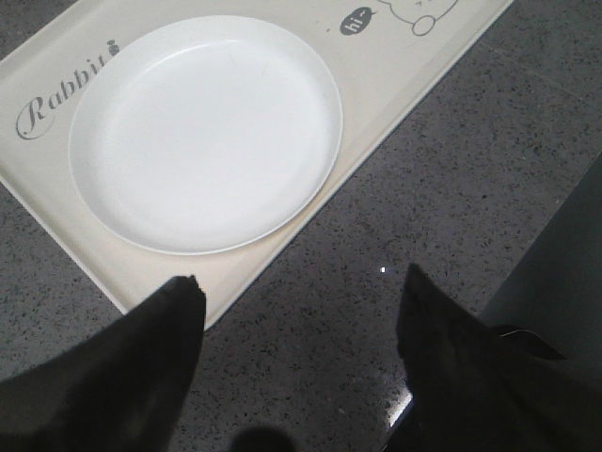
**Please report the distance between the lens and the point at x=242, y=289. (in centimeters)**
About 27.6 cm.

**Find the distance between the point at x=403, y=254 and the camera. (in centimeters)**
About 28.3 cm.

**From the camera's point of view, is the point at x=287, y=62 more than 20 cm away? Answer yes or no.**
Yes.

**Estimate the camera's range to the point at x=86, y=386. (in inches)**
About 2.7 in.

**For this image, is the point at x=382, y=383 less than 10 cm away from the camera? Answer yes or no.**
No.

